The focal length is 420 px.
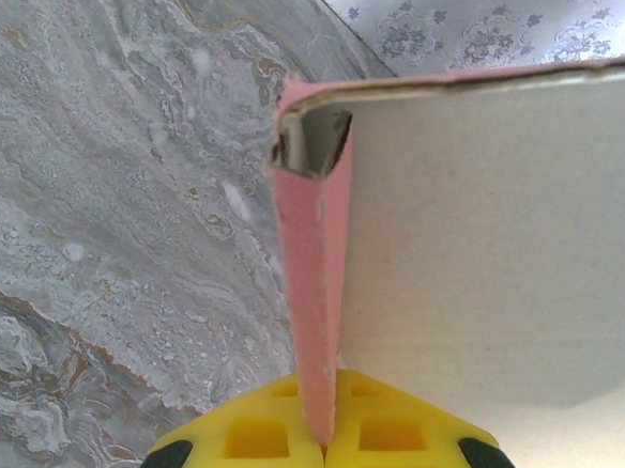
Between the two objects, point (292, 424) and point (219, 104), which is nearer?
point (292, 424)

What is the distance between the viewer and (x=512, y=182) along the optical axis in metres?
0.068

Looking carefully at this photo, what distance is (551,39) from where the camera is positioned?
405 millimetres

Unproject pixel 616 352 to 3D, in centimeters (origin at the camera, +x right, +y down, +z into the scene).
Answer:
(6.8, 2.6, 9.2)

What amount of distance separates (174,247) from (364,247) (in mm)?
224

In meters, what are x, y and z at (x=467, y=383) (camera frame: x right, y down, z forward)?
(0.036, 0.035, 0.097)

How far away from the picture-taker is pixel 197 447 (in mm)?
61

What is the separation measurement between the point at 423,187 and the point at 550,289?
0.120 ft

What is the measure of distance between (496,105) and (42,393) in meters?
0.246

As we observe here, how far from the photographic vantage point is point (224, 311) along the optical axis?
0.943 ft

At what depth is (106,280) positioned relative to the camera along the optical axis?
24.4 cm

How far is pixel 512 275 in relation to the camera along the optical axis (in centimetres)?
7.8

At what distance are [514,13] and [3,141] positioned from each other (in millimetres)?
426

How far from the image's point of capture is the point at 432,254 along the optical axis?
0.244 ft

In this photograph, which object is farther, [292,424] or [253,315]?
[253,315]

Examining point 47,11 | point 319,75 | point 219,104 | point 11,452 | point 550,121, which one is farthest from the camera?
point 319,75

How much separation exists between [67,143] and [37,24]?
75 mm

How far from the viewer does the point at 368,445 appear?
6.9cm

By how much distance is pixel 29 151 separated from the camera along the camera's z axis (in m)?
0.233

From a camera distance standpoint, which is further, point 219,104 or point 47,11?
point 219,104

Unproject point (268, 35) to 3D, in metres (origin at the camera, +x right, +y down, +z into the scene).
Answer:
(-0.039, -0.175, 0.369)

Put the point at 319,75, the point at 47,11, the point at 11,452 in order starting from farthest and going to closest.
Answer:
the point at 319,75 > the point at 47,11 > the point at 11,452

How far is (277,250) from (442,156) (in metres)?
0.267
